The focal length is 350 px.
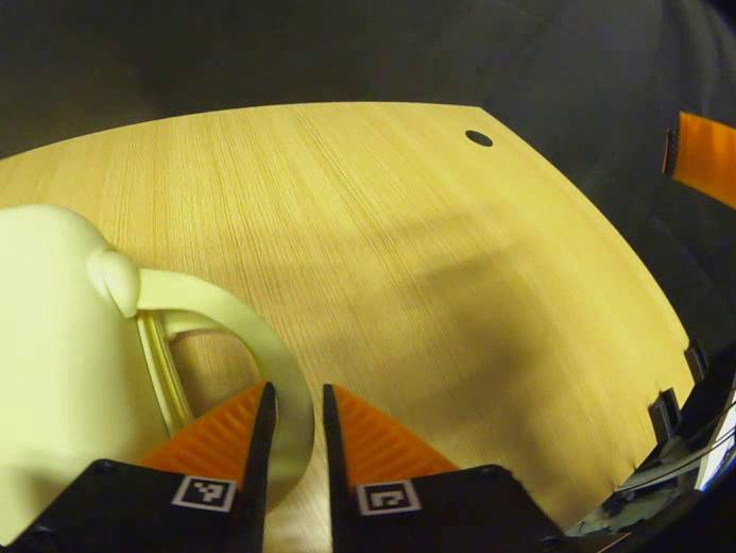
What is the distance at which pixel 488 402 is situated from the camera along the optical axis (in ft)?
0.827

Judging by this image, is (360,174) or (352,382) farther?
(360,174)

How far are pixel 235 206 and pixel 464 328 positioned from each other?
0.250m

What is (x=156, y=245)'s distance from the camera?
0.258 m

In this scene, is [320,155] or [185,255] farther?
[320,155]

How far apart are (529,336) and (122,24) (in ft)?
1.843

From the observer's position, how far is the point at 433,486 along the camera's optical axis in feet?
0.236

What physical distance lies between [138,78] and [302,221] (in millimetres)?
294

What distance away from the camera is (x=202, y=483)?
2.52 inches

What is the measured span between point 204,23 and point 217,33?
2.4 cm

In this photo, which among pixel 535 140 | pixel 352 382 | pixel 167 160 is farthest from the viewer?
pixel 535 140

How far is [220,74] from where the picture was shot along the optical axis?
32.7 centimetres

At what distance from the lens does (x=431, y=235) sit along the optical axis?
0.334 metres

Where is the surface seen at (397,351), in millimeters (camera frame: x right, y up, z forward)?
(25, -67, 259)

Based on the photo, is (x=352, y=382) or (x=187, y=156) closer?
(x=352, y=382)

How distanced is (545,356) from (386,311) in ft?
0.567

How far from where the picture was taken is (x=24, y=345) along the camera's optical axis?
0.081 meters

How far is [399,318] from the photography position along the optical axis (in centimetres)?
27.4

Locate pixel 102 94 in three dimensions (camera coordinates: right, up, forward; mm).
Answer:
(-312, 250, 253)

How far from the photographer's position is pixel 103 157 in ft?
0.997

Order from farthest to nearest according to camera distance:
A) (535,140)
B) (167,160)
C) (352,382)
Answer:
(535,140)
(167,160)
(352,382)

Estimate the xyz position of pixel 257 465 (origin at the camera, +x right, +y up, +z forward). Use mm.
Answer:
(-30, -66, 84)

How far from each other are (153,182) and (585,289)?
1.743 ft
